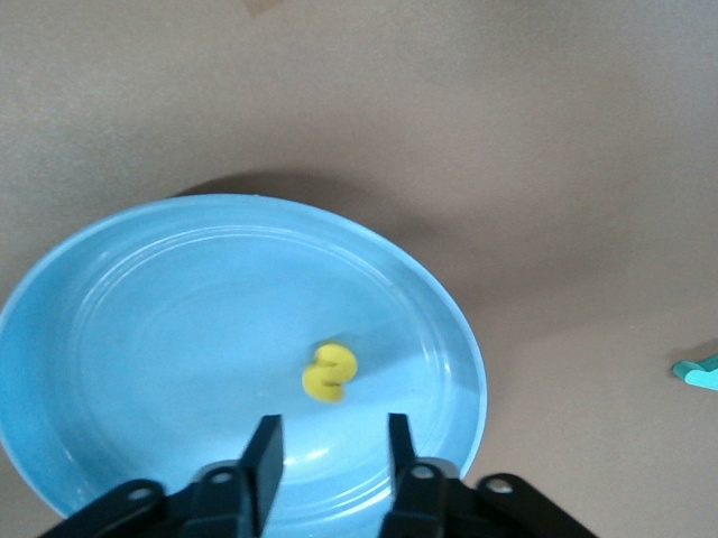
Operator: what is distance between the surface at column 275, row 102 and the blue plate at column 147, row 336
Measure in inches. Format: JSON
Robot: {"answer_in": 4.3}
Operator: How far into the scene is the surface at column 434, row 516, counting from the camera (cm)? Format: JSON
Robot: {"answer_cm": 9.1}
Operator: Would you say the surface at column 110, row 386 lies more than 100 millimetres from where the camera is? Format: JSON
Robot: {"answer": true}
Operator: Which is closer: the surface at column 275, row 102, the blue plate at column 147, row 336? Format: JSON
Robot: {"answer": "surface at column 275, row 102"}
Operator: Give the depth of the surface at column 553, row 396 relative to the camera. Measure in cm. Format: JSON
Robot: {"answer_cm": 21.3}
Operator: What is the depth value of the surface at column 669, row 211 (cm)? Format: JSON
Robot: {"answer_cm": 17.7}
